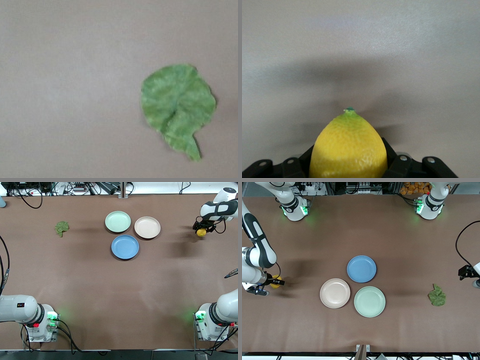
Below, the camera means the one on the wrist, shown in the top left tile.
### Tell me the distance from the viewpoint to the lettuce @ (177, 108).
494 millimetres

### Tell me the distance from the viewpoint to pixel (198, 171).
502 millimetres

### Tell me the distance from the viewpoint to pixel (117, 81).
521 millimetres

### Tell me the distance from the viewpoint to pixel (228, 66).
481 millimetres

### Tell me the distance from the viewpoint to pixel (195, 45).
490 millimetres

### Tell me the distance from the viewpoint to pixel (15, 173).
571 millimetres

